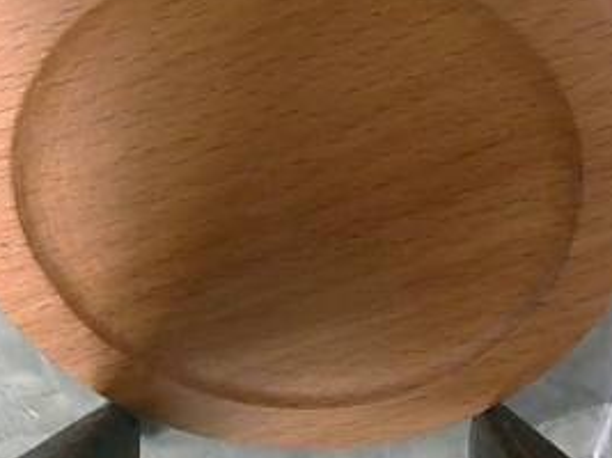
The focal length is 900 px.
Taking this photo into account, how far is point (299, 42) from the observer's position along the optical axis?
3.95 inches

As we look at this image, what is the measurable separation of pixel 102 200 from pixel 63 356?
0.029 m

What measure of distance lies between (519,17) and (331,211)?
33mm

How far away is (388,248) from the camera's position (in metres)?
0.117

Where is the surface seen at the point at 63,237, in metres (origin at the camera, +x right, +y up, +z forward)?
(-0.031, -0.001, 0.118)

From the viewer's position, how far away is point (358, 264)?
11.9 cm

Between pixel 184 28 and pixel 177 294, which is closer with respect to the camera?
pixel 184 28

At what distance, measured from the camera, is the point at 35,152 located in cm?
11.0

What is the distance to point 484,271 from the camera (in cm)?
11.8

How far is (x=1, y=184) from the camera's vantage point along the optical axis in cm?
11.2

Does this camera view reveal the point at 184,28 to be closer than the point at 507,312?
Yes

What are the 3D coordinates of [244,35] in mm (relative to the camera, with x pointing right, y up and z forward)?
(-7, 21, 100)

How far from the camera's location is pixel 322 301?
0.123m

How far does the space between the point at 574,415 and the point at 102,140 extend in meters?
0.088

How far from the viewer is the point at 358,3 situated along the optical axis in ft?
0.318

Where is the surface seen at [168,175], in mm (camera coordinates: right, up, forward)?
(-17, 6, 112)

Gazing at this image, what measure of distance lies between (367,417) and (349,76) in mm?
57

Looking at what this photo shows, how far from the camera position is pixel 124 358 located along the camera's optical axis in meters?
0.130

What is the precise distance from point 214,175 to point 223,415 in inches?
1.70

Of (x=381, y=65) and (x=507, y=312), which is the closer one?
(x=381, y=65)

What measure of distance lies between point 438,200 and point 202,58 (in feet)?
0.109
